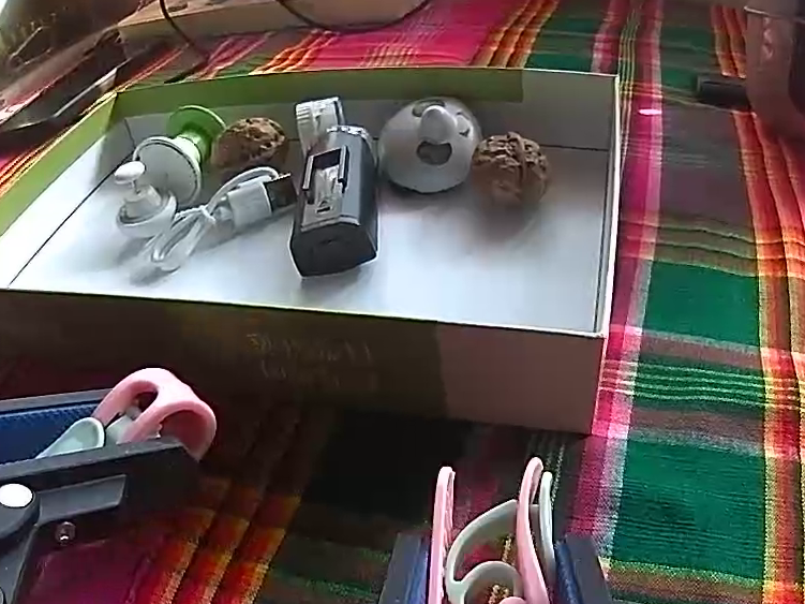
(1) Hey, how wide's the walnut @ (510,165), in centimeters?
Solution: 2.6
(2) Range to the pink clip @ (153,398), in centimeters?
Solution: 14.2
